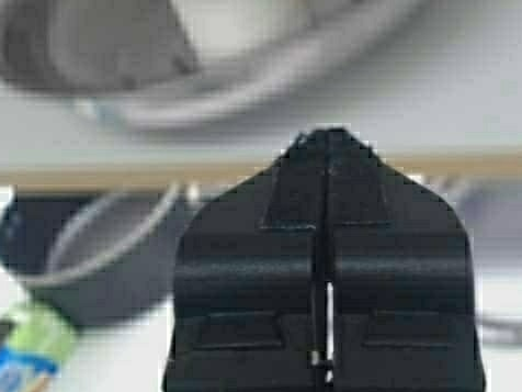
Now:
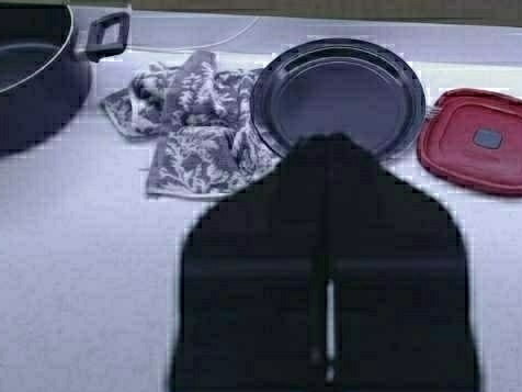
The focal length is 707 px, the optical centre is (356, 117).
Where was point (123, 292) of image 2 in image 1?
out of view
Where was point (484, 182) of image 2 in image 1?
out of view
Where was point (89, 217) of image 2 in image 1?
out of view
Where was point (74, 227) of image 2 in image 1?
out of view
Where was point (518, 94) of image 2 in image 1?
out of view
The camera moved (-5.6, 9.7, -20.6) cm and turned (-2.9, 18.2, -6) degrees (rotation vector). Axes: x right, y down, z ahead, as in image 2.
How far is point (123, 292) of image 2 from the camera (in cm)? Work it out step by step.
In image 1: out of view, so can't triangulate
Depth by eye ~ 70.5 cm
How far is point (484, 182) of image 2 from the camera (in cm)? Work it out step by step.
In image 1: out of view, so can't triangulate
Depth by eye ~ 78.5 cm
